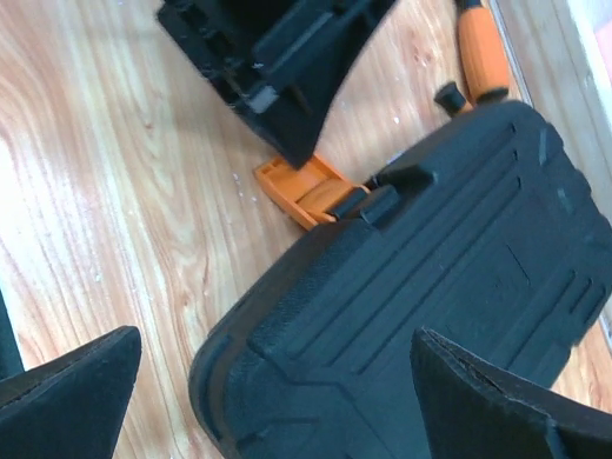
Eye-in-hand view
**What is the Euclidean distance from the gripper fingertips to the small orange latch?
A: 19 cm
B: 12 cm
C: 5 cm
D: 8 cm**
B: 12 cm

